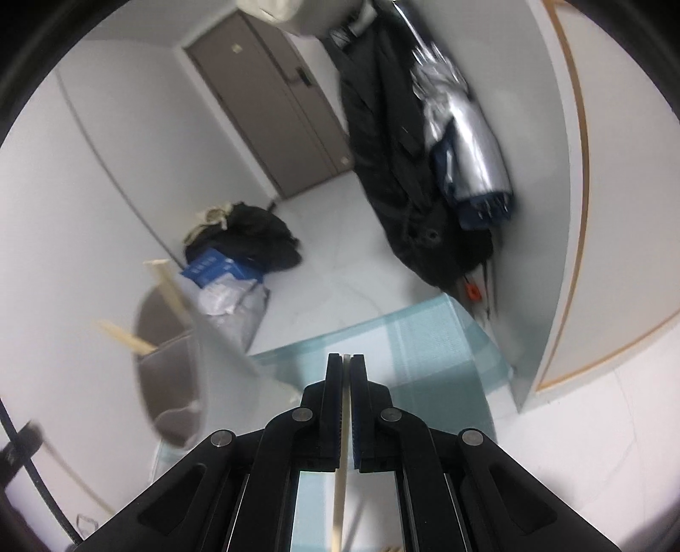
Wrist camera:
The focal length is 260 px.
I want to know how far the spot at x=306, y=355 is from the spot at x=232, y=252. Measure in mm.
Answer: 1033 millimeters
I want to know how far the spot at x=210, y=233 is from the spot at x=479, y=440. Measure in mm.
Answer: 1336 millimeters
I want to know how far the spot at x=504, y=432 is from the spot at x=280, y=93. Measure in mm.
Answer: 2538 millimeters
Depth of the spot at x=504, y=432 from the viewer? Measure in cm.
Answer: 44.8 centimeters
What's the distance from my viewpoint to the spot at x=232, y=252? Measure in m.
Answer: 1.163 meters
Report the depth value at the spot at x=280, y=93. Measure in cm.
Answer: 168.9 centimeters
